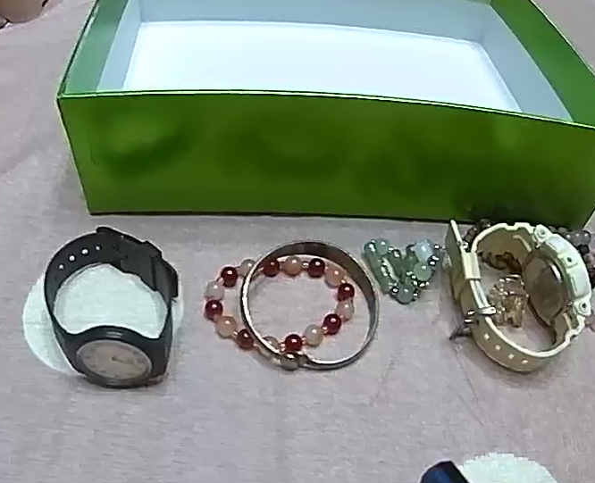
Say the depth of point (457, 302). -> Along the camera's viewing axis, point (457, 302) is 25.1 centimeters out.
camera to point (314, 276) distance pls -> Looking through the camera, point (314, 276) is about 25.0 centimeters away.
Point (188, 475) from point (573, 302), distance? -> Point (573, 302) lies at a distance from point (188, 475) of about 17.7 centimeters.
